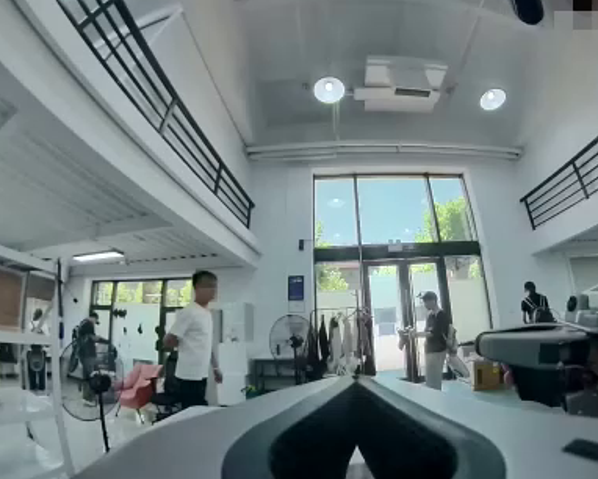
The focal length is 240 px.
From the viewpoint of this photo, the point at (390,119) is 16.0 feet away.
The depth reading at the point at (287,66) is 13.7 feet.
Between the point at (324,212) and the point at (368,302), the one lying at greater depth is the point at (324,212).
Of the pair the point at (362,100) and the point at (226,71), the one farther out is the point at (362,100).
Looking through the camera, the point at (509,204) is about 13.9 feet away.
